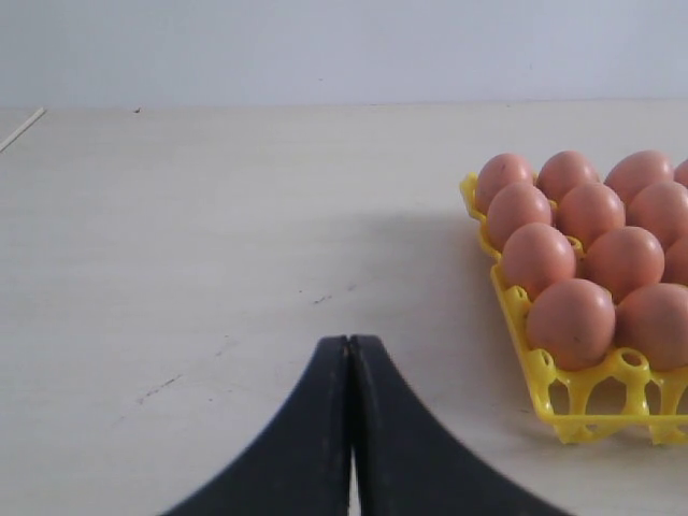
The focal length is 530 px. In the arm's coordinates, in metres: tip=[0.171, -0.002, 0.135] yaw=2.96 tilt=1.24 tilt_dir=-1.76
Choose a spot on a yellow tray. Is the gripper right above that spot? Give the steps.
Yellow tray: pixel (581, 411)
Spot straight below the gripper: below the picture
Gap right in the picture ≈ 0.122 m
Gap up in the picture ≈ 0.080 m
Picture right, in the arm's axes = (cos(yaw), sin(yaw)) = (cos(2.96), sin(2.96)) = (-0.984, 0.181)
Picture up, in the arm's axes = (-sin(yaw), cos(yaw)) = (-0.181, -0.984)
Move = gap right × picture right + gap up × picture up = 0.122 × (-0.984, 0.181) + 0.080 × (-0.181, -0.984) = (-0.135, -0.057) m
Goal = tip + move = (0.171, -0.002) + (-0.135, -0.057) = (0.036, -0.059) m
Distance to move = √((-0.135)² + (-0.057)²) = 0.147 m
Lined up (within 0.02 m)? 0.147 ≥ 0.02, so no
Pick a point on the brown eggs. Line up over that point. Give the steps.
Brown eggs: pixel (571, 320)
Spot straight below the gripper: below the picture
Gap right in the picture ≈ 0.117 m
Gap up in the picture ≈ 0.109 m
Picture right, in the arm's axes = (cos(yaw), sin(yaw)) = (cos(2.96), sin(2.96)) = (-0.984, 0.181)
Picture up, in the arm's axes = (-sin(yaw), cos(yaw)) = (-0.181, -0.984)
Move = gap right × picture right + gap up × picture up = 0.117 × (-0.984, 0.181) + 0.109 × (-0.181, -0.984) = (-0.135, -0.086) m
Goal = tip + move = (0.171, -0.002) + (-0.135, -0.086) = (0.036, -0.088) m
Distance to move = √((-0.135)² + (-0.086)²) = 0.160 m
Lined up before moving (within 0.02 m)? 0.160 ≥ 0.02, so no
